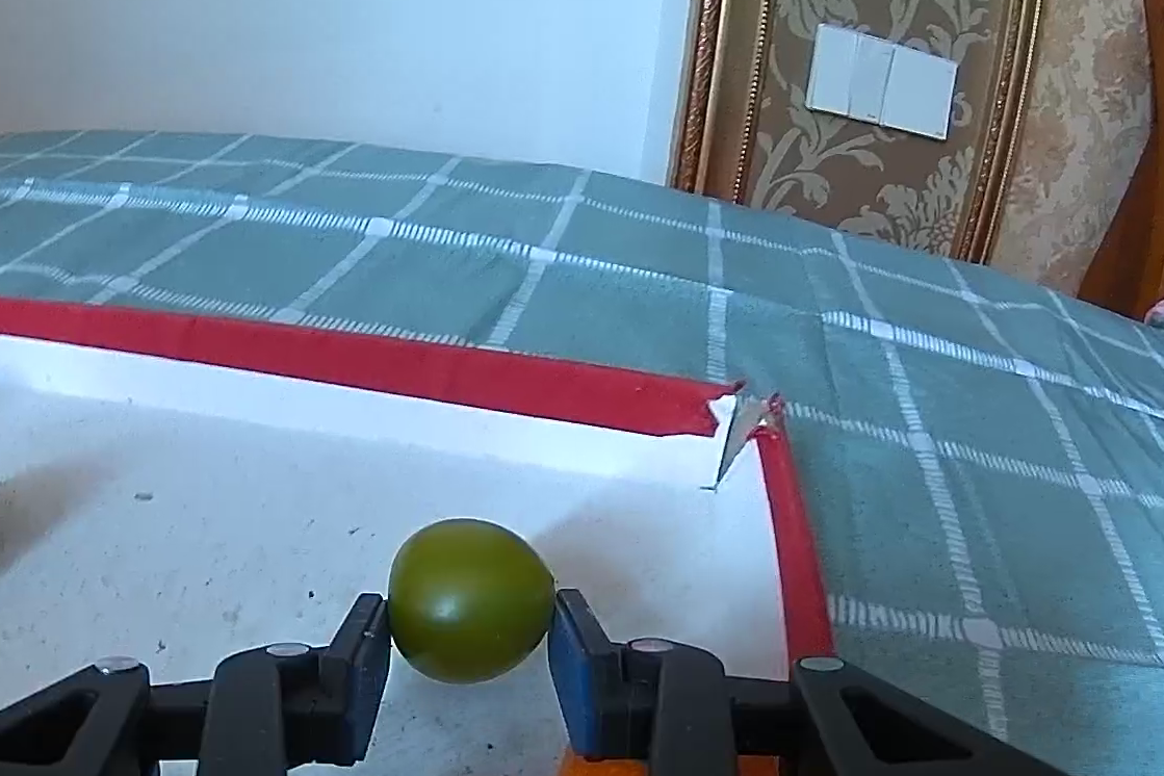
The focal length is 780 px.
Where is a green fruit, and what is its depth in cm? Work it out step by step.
Location: (472, 596)
Endpoints: (388, 601), (553, 601)
Size in the image = 553 - 388 = 165 px
Actual size ≈ 3.0 cm
Distance = focal length × actual size / size in the image = 780 × 3.0 / 165 = 14.2 cm
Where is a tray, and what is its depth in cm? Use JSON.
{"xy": [189, 492], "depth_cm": 21.9}
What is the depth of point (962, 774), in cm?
5.8
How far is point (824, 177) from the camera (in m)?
0.711
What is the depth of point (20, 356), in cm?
25.3
